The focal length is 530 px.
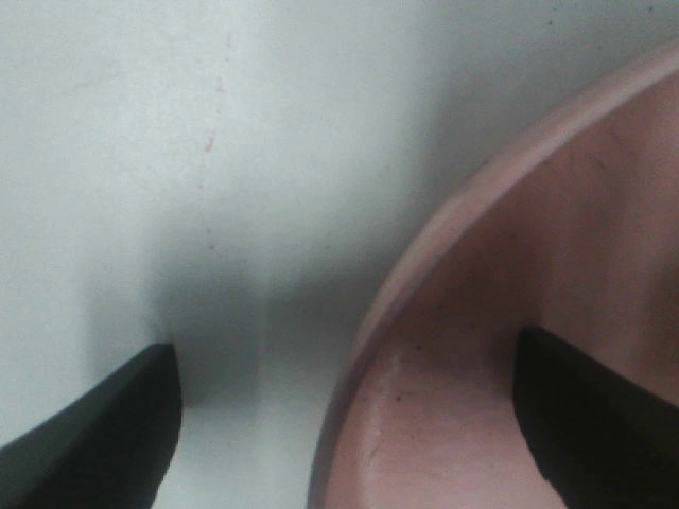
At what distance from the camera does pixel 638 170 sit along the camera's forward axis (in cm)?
10.6

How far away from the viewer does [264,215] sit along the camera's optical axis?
0.355ft

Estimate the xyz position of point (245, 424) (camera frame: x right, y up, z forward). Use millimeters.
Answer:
(-22, -44, 122)

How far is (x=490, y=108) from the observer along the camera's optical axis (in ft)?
0.342

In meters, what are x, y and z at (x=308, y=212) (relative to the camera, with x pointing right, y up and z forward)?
(-0.007, 0.004, 0.109)

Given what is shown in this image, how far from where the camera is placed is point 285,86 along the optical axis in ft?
0.332

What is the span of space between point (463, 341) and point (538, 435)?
2.3 cm

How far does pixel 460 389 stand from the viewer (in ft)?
0.385

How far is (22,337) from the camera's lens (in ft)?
0.375

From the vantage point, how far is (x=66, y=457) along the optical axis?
7.4 cm

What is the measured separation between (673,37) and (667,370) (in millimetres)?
70

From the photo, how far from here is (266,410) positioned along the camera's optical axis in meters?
0.121

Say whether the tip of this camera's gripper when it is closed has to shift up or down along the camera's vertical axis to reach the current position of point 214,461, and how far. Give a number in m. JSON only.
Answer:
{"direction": "down", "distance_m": 0.022}

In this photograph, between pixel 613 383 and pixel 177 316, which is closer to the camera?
pixel 613 383

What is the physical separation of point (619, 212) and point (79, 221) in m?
0.109

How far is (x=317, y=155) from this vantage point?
105mm

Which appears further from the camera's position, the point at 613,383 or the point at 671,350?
the point at 671,350

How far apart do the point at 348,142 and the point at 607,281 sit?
62mm

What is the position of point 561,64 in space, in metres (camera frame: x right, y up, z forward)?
(0.043, 0.033, 0.103)

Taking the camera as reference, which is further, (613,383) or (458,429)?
(458,429)

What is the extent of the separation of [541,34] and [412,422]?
85 millimetres

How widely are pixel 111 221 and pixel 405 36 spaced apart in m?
0.068

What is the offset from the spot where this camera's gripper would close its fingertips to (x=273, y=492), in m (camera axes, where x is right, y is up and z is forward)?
(-0.016, -0.031, 0.008)

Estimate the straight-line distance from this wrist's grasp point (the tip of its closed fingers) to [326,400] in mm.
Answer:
7

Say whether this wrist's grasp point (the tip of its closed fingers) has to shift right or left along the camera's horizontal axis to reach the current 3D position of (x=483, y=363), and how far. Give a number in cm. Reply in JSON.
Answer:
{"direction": "right", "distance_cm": 3.1}
